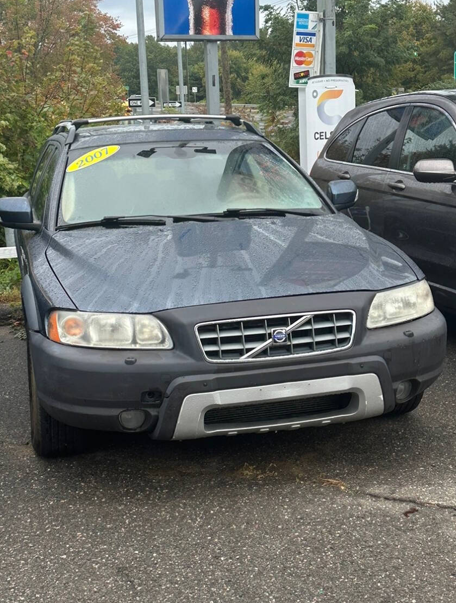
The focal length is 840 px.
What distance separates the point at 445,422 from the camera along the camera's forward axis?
435 cm

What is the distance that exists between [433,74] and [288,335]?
60.4 meters

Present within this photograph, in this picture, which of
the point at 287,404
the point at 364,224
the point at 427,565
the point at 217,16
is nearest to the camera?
the point at 427,565

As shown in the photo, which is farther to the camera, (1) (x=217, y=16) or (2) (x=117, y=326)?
(1) (x=217, y=16)

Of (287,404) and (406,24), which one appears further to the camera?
(406,24)

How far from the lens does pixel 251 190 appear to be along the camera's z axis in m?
4.80

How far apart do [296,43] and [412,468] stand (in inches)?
332

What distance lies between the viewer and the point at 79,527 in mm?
3379

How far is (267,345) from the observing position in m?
3.41

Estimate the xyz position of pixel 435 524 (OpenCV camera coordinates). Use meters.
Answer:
(0.81, 0.87, 3.28)

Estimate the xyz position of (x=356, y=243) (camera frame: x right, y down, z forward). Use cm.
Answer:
(64, -29, 416)

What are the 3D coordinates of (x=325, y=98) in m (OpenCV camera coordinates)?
(1.21, -2.53, 10.33)

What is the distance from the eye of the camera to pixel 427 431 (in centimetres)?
424

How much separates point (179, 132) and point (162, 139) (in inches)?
6.3

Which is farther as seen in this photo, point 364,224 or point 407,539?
point 364,224

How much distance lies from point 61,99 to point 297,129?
551 inches

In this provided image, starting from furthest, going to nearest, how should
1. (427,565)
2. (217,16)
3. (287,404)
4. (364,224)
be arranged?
(217,16), (364,224), (287,404), (427,565)

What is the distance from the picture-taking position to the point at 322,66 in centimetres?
1162

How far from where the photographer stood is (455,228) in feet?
17.1

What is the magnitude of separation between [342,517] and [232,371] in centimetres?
73

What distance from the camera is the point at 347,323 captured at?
3.52 m

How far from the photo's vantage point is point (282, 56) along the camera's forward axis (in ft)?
78.5

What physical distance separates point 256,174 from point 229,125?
974 millimetres
